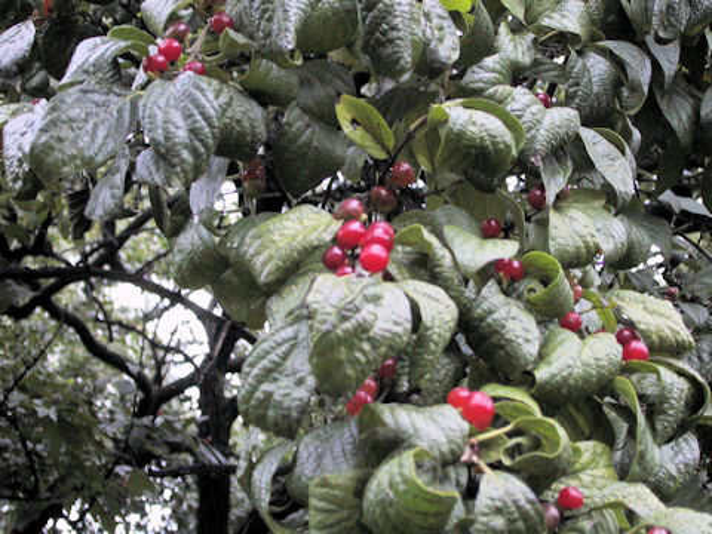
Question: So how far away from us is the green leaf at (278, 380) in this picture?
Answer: The camera is 285 mm from the green leaf at (278, 380).

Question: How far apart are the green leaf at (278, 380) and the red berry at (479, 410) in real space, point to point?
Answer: They're about 51 mm apart.

